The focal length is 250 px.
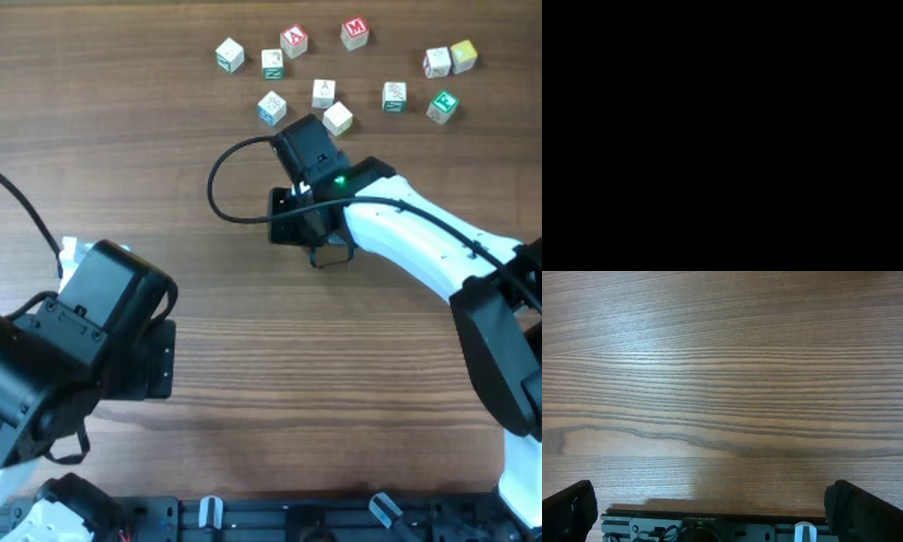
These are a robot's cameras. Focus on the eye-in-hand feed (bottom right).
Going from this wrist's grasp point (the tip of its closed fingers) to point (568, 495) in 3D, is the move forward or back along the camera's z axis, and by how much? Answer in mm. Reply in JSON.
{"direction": "back", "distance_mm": 18}

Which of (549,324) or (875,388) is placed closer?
(875,388)

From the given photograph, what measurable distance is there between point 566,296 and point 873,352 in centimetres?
42.1

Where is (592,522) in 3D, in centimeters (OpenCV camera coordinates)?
(-5.1, 4.5, 9.3)

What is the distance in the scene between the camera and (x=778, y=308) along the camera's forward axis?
31.1 cm

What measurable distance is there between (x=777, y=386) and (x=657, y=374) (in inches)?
6.44

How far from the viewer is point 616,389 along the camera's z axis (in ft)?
1.131

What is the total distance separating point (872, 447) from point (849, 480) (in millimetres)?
51

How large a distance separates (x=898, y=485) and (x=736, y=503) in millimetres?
209

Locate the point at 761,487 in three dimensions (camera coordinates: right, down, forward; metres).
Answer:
(0.054, 0.111, 0.335)

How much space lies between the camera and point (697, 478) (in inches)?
13.53

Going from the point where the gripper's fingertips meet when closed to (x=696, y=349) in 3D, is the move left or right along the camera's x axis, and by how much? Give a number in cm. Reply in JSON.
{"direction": "left", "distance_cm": 3.1}

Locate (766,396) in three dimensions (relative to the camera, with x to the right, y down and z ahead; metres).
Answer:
(0.058, -0.013, 0.323)

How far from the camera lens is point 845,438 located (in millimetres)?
317

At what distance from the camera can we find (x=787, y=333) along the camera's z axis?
31.3 centimetres

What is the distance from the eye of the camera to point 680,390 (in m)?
0.334

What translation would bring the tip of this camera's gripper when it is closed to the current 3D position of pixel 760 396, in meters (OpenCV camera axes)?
(0.053, -0.046, 0.229)

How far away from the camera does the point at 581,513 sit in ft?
0.275

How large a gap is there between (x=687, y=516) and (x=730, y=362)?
226 millimetres

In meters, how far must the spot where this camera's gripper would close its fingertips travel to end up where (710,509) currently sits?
0.275

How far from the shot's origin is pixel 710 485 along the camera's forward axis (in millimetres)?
343

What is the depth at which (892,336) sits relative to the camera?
0.300 metres

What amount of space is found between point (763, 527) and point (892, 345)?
278 millimetres
